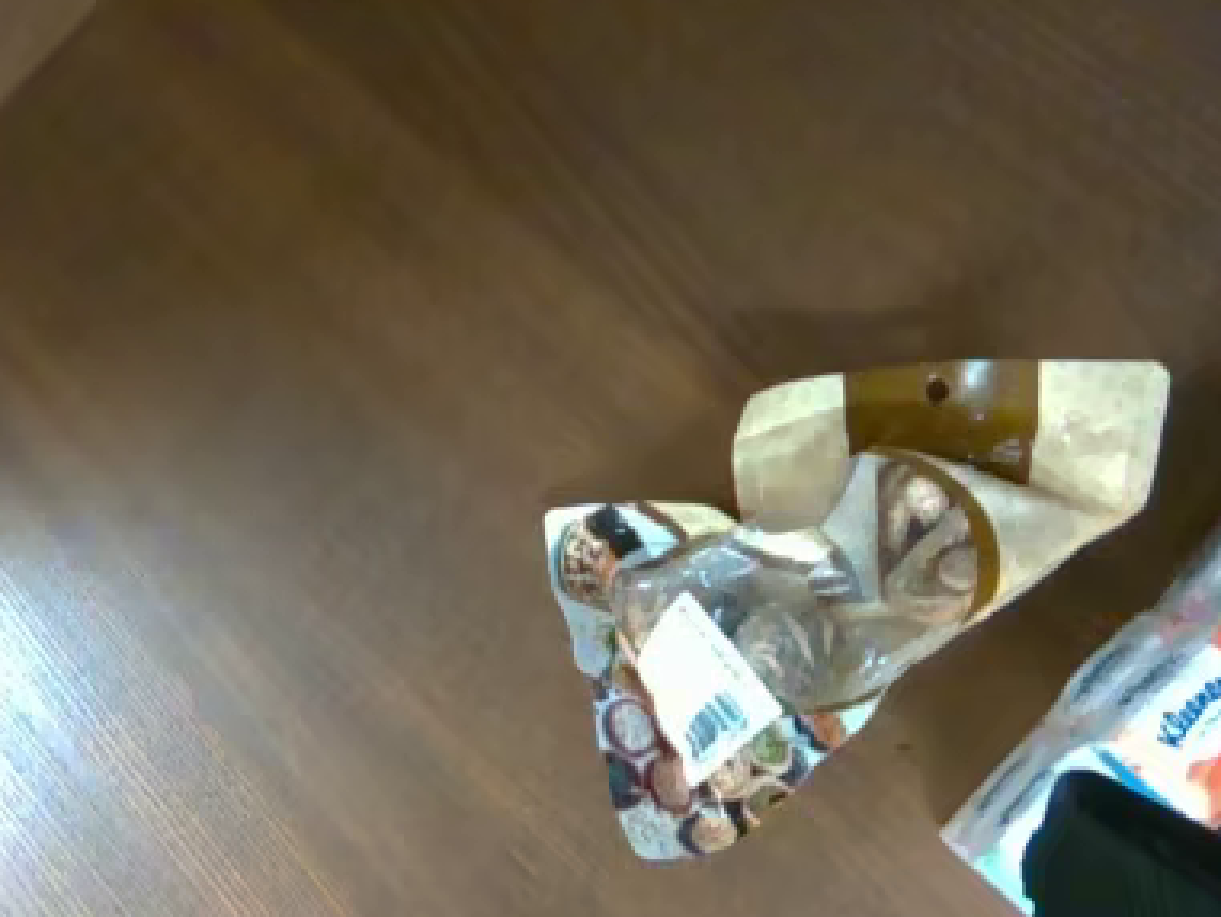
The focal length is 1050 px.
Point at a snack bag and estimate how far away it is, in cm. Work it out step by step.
Pixel: (930, 472)
Endpoints: (593, 704), (1166, 381)
Span in pixels = √((1166 − 593)² + (704 − 381)²) = 658 px
True span ≈ 20.5 cm
Distance = focal length × true span / span in pixels = 1050 × 20.5 / 658 = 32.7 cm
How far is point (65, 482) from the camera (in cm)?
44.9
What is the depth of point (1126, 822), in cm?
8.3
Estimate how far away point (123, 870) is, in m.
0.413
